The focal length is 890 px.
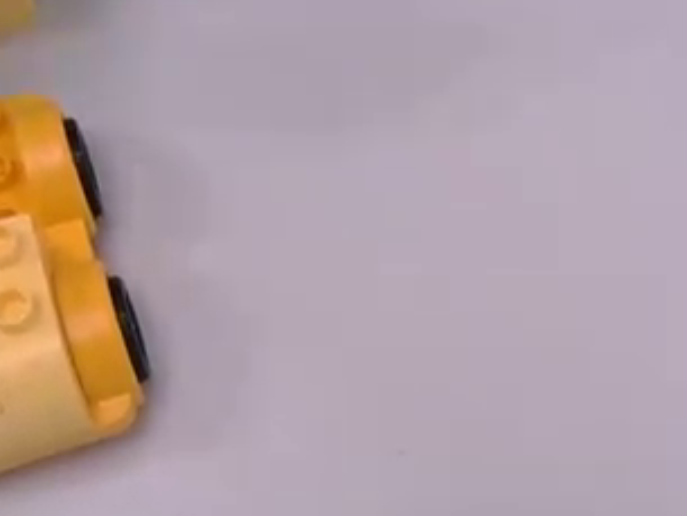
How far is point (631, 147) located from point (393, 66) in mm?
77

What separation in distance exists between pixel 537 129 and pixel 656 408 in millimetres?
90

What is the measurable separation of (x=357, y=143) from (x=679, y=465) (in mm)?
125

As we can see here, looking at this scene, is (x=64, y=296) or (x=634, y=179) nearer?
(x=64, y=296)

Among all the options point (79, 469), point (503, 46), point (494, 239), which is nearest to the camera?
point (79, 469)

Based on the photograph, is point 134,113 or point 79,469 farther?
point 134,113

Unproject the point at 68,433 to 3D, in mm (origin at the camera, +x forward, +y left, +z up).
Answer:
(195, 60, -39)

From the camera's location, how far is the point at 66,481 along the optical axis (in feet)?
0.69

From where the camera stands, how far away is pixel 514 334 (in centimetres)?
23.6

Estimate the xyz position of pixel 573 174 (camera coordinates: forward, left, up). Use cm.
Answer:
(26.0, -6.8, 2.5)

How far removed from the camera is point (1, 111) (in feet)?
0.74

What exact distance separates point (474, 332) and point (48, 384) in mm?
108

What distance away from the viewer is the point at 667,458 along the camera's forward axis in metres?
0.22

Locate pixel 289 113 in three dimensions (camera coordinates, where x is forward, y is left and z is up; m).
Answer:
(0.263, 0.016, 0.042)

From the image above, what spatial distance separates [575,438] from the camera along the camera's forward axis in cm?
22.4

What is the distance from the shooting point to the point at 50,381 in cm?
18.8

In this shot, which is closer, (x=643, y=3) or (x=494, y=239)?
(x=494, y=239)

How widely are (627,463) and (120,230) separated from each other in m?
0.15

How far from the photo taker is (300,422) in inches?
8.73

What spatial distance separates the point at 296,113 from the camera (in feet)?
0.86

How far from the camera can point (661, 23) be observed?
28.9cm

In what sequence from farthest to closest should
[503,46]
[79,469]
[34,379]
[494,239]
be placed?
[503,46] > [494,239] > [79,469] > [34,379]
